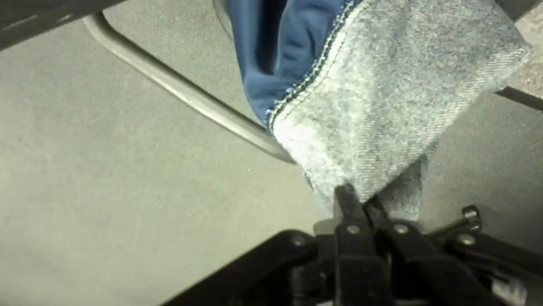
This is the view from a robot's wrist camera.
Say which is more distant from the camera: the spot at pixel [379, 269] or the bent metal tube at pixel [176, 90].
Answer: the bent metal tube at pixel [176, 90]
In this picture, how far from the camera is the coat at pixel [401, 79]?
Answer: 0.161 m
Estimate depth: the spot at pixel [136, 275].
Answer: 2.395 m
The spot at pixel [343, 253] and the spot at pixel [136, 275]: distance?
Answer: 2.537 m
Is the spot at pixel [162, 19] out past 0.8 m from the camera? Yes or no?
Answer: yes
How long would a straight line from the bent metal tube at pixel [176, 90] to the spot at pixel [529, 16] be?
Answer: 0.954 m
